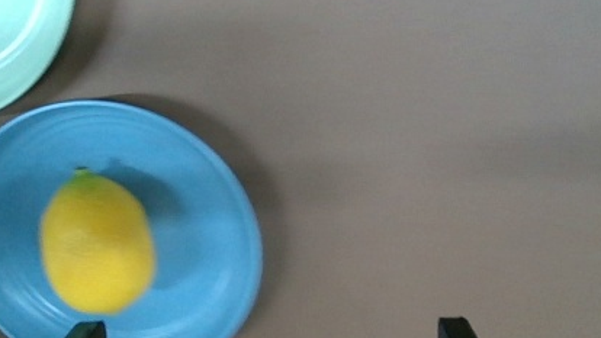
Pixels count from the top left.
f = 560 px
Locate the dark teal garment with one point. not in this picture
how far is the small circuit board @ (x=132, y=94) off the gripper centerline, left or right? not in this picture
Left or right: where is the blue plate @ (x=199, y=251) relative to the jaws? left
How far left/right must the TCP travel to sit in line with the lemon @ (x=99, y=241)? left by 10.7 centimeters
